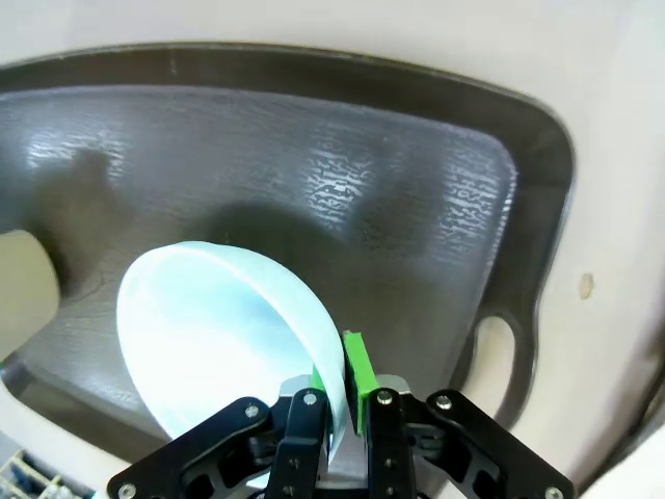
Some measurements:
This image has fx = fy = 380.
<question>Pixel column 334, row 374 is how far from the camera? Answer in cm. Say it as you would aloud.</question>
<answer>twelve centimetres</answer>
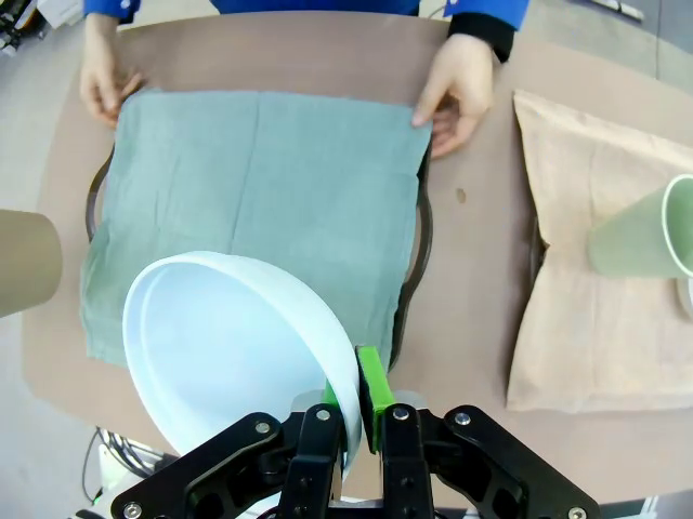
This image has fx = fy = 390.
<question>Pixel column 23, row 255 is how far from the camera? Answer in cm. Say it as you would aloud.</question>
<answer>eighteen centimetres</answer>
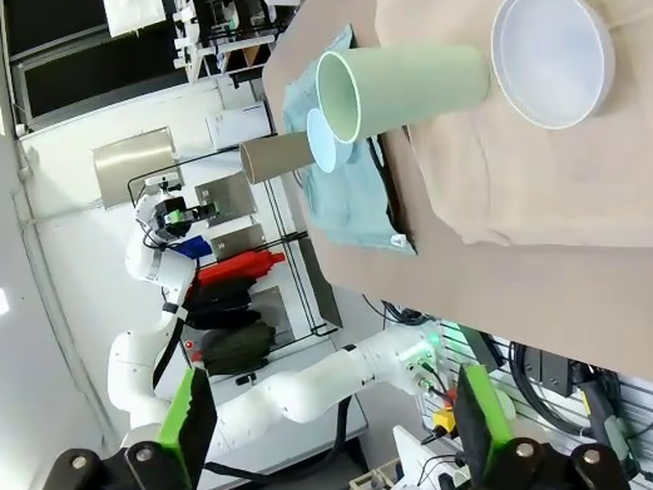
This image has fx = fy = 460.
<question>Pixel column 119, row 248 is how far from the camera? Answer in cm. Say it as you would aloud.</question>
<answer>four hundred thirty-seven centimetres</answer>
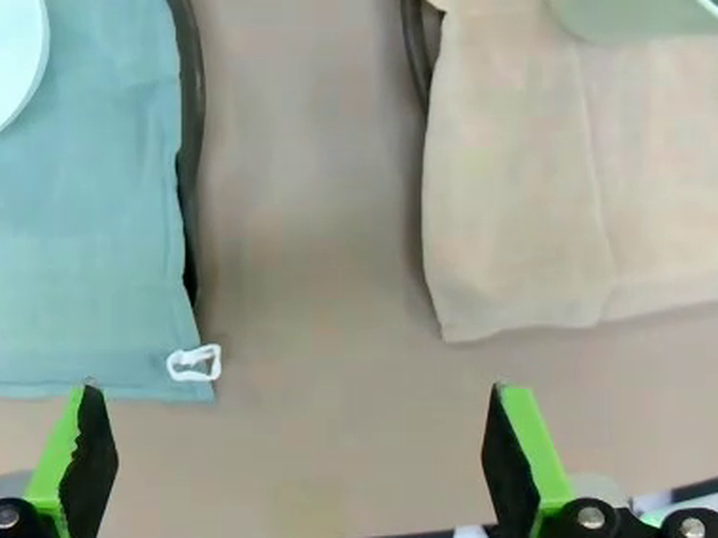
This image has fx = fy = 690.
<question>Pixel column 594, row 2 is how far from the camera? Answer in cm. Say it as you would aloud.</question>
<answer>twenty-nine centimetres</answer>
